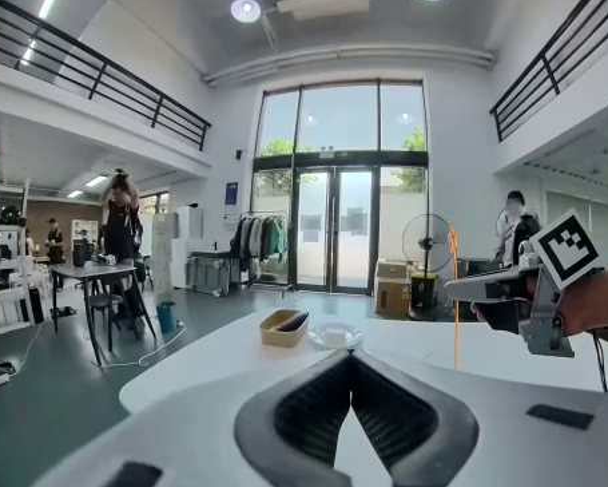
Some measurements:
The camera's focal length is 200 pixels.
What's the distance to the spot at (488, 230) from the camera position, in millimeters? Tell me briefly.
The camera is separated from the spot at (488, 230) by 2664 millimeters.
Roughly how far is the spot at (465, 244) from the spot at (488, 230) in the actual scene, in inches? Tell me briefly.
The spot at (488, 230) lies at a distance from the spot at (465, 244) of about 20.8 inches.
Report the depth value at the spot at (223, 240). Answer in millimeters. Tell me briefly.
Along the camera's viewing axis, the spot at (223, 240) is 4386 millimeters out.
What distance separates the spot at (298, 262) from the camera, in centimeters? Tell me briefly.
In camera coordinates, the spot at (298, 262) has a depth of 418.2 centimeters.
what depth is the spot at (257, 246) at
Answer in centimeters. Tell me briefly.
Relative to the camera, the spot at (257, 246) sits at a depth of 371.9 centimeters.
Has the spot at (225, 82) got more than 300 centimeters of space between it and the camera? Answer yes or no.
yes
